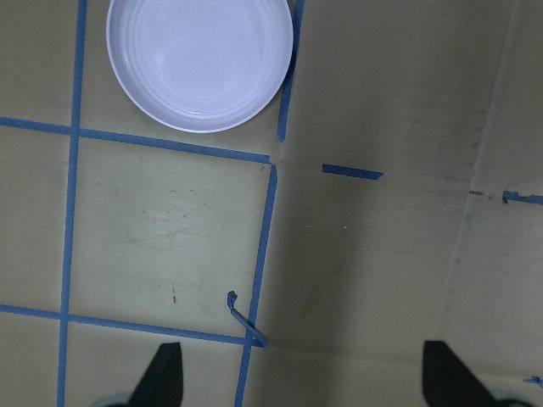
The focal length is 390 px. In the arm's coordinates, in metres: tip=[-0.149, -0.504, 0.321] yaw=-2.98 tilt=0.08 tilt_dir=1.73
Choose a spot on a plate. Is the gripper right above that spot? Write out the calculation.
Plate: at (200, 64)
Where the gripper would land: (284, 202)
Error right in the image ≈ -0.092 m
Error up in the image ≈ 0.162 m
Image right, in the arm's axes = (cos(yaw), sin(yaw)) = (cos(-2.98), sin(-2.98)) = (-0.987, -0.161)
Image up, in the arm's axes = (-sin(yaw), cos(yaw)) = (0.161, -0.987)
Move = error right × image right + error up × image up = -0.092 × (-0.987, -0.161) + 0.162 × (0.161, -0.987) = (0.117, -0.145) m
New position = tip + move = (-0.149, -0.504) + (0.117, -0.145) = (-0.032, -0.649) m
Length of the move = √(0.117² + (-0.145)²) = 0.186 m
Lined up (within 0.02 m)? 0.186 ≥ 0.02, so no
